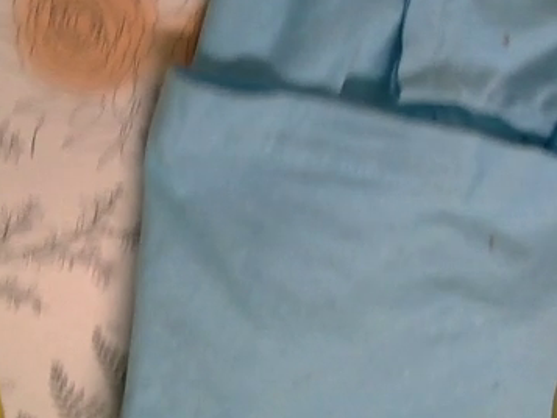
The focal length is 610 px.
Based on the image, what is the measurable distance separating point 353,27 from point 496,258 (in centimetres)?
12.1

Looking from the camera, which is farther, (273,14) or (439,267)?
(439,267)

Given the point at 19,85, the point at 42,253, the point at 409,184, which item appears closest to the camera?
the point at 19,85

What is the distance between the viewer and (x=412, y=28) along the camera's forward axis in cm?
20.1

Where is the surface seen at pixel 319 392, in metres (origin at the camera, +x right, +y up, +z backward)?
(0.016, -0.071, -0.241)

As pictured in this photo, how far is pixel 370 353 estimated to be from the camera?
0.246 meters

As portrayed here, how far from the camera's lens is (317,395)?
9.50 inches

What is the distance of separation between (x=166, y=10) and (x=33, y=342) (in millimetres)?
116

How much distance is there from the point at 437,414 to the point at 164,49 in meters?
0.199

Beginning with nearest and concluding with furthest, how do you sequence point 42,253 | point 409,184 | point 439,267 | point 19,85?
1. point 19,85
2. point 42,253
3. point 409,184
4. point 439,267

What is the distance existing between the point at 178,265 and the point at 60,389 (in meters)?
0.062

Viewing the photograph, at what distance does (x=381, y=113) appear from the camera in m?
0.205

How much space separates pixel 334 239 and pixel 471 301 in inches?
3.14

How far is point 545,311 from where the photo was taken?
28.8 centimetres

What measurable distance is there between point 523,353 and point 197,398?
0.162 metres

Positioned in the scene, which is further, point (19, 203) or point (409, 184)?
point (409, 184)

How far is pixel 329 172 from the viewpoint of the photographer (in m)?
0.207

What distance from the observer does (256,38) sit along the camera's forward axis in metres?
0.187

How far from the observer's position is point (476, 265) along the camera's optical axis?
0.253m

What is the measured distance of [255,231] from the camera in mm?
205

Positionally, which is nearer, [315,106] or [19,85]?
[19,85]

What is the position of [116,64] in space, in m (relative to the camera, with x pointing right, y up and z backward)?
(-0.049, 0.044, -0.180)

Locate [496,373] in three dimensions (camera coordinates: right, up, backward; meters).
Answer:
(0.100, -0.075, -0.286)
